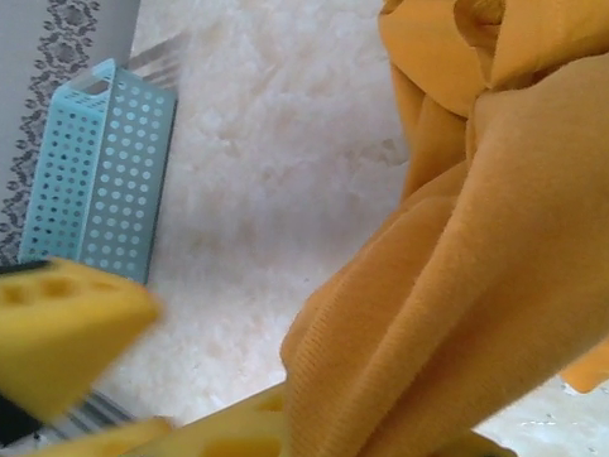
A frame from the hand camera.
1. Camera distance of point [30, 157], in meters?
0.703 meters
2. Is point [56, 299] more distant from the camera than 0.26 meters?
No
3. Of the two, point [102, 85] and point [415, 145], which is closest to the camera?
Point [415, 145]
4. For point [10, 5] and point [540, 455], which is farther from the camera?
Point [10, 5]
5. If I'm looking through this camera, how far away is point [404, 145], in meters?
0.340 meters
